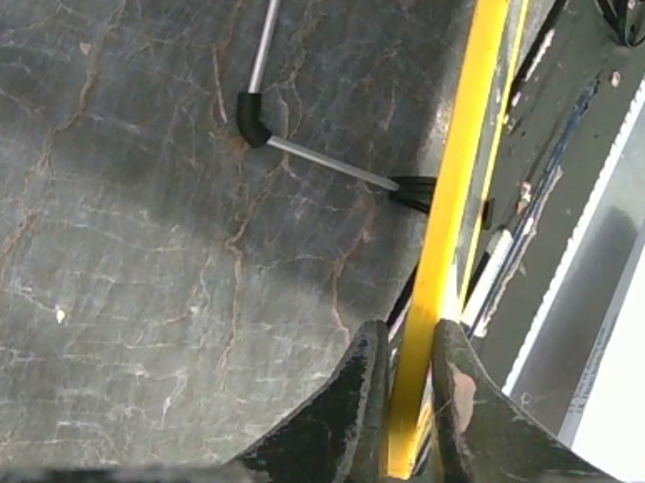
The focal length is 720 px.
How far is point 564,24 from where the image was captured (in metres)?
0.479

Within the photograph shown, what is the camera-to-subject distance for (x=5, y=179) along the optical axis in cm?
28.6

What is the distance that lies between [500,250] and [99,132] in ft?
0.874

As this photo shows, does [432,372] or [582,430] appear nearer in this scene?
[432,372]

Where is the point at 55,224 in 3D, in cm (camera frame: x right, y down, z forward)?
(-10.3, -0.7, 29.8)

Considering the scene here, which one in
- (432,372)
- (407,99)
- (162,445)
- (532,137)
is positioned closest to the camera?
(432,372)

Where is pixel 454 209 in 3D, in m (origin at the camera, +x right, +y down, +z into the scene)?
(0.026, -0.006, 0.140)

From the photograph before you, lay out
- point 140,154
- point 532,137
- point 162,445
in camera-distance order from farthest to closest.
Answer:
point 532,137 > point 162,445 > point 140,154

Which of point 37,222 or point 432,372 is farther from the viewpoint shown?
point 37,222

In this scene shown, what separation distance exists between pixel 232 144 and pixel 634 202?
1.212ft

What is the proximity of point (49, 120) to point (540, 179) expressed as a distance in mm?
317

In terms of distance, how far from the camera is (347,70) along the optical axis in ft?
1.227

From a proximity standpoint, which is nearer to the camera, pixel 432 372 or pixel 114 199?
pixel 432 372

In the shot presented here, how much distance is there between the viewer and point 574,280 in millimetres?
521

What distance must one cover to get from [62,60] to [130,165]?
0.048m

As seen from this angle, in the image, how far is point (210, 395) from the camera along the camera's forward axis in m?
0.349

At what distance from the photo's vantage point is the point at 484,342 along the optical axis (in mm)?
462

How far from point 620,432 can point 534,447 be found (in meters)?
0.518

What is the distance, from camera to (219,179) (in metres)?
0.338

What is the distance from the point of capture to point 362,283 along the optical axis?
1.306 ft

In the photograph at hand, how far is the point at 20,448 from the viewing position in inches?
11.84

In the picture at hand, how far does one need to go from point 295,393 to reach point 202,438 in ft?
0.176

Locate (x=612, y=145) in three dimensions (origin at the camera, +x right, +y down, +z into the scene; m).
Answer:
(0.224, -0.074, 0.532)
